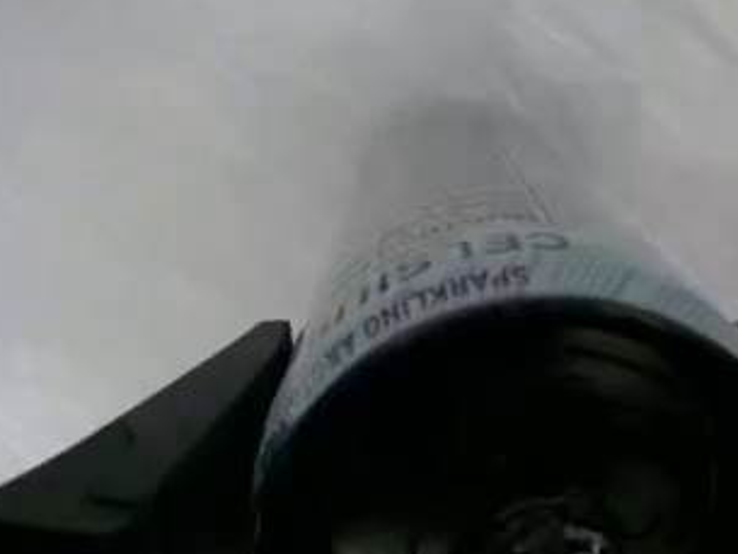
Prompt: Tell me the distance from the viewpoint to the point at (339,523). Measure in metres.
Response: Approx. 0.076 m

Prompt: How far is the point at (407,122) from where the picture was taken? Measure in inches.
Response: Approx. 8.4 in

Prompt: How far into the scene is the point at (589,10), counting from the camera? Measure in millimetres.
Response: Approx. 198 mm

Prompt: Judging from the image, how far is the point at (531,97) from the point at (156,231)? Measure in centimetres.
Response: Approx. 11.2 cm

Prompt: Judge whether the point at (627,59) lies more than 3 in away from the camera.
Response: Yes

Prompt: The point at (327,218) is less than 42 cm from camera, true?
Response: Yes

